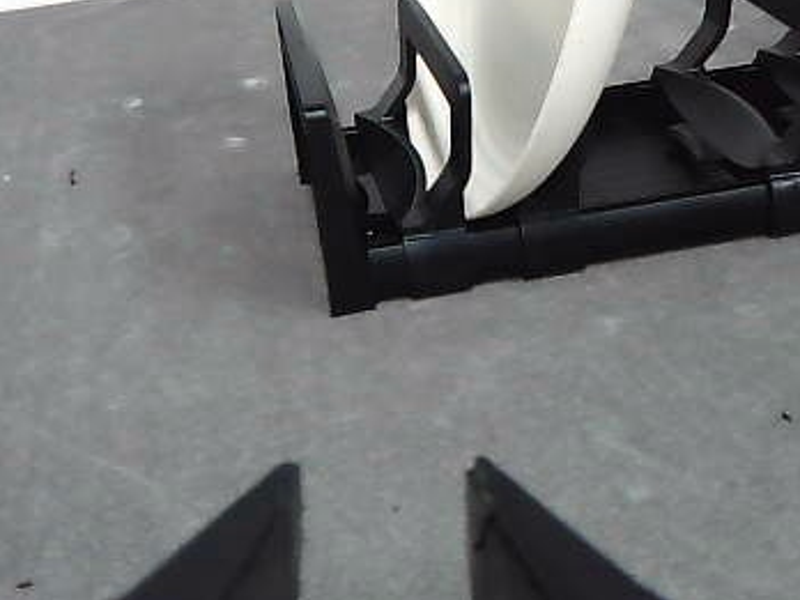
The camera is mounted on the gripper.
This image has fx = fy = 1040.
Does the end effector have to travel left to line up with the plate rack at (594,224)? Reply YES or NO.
NO
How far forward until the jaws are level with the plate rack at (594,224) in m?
0.239 m
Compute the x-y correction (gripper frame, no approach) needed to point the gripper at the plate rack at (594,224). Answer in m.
right 0.075 m, then down 0.038 m
